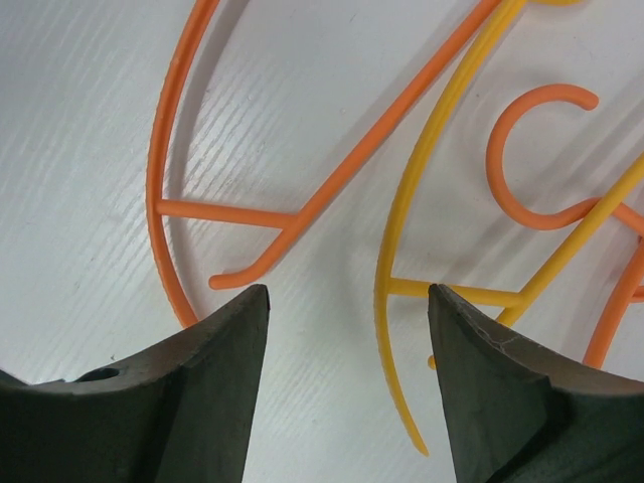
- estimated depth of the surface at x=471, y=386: 10 centimeters
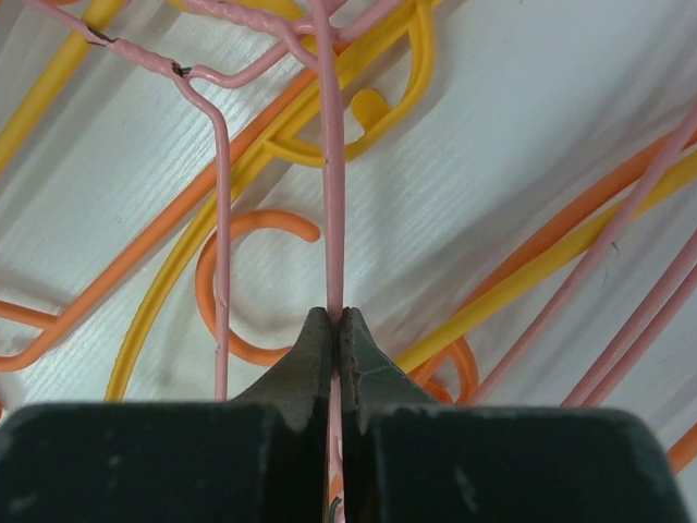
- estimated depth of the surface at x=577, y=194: 16 centimeters
